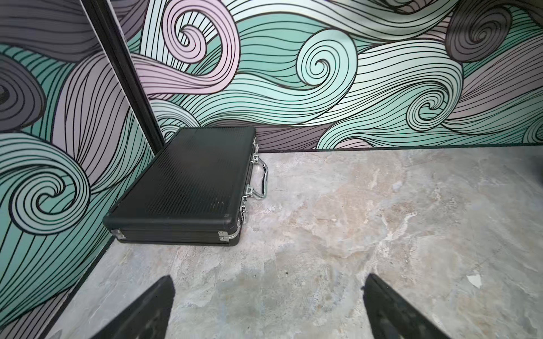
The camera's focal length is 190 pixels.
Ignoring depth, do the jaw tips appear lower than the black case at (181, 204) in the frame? Yes.
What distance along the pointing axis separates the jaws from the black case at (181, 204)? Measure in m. 0.196 m.
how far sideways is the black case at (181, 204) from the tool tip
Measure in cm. Left: 14.1 cm.
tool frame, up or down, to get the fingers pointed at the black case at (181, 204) Down.
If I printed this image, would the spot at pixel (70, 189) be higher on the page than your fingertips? Yes.
